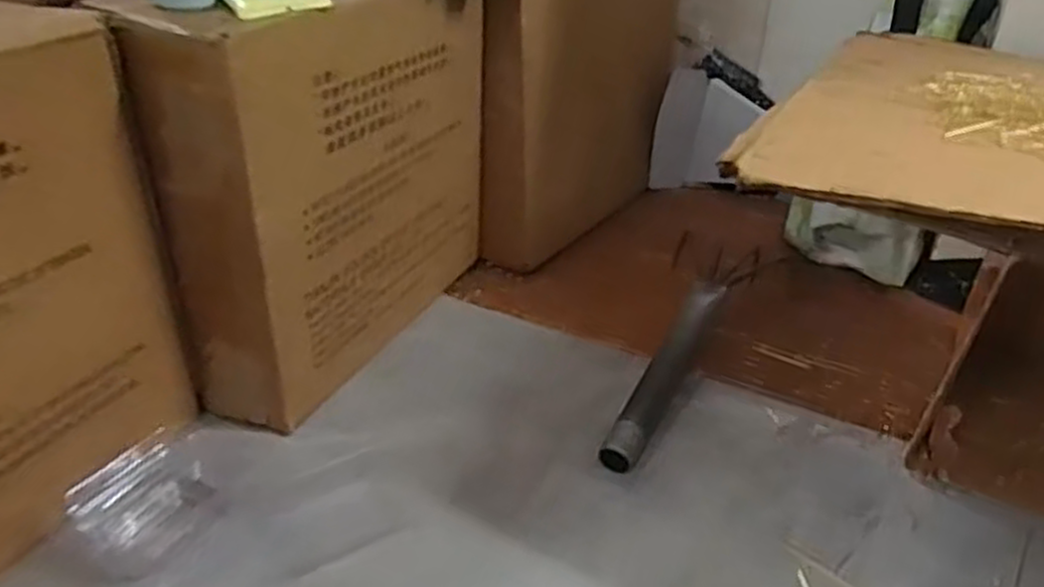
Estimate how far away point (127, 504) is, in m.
0.435
